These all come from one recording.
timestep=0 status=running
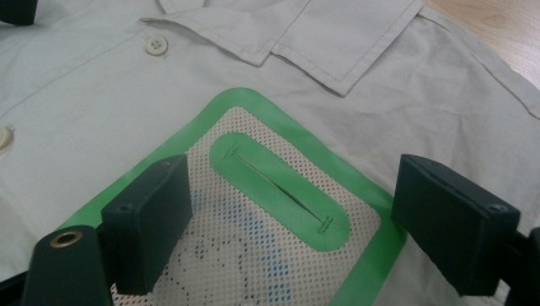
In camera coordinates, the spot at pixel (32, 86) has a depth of 12.2cm.
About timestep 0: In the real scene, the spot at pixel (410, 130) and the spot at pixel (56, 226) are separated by 13.7cm, point to point.
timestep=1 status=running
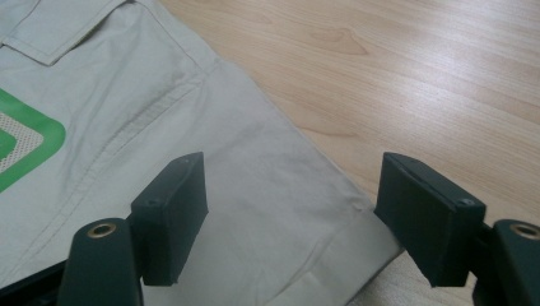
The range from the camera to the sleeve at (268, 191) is 12.1cm.
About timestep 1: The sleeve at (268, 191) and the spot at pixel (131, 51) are 11.2cm apart.
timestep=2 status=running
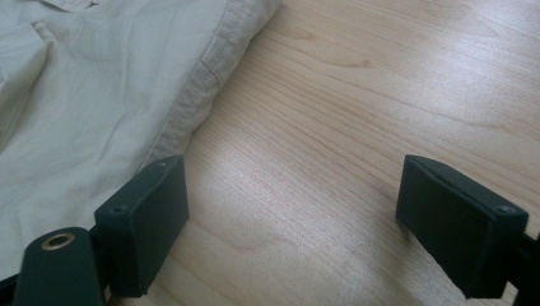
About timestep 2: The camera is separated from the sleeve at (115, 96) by 9.8cm.
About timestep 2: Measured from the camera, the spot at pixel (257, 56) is 14.1cm away.
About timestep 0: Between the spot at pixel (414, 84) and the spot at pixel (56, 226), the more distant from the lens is the spot at pixel (414, 84).
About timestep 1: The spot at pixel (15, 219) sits 11.4cm from the camera.
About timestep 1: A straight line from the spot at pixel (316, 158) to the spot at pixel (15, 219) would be 13.0cm long.
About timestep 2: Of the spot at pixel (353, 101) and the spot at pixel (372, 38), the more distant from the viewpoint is the spot at pixel (372, 38).
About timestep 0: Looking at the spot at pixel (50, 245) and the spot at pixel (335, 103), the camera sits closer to the spot at pixel (50, 245).
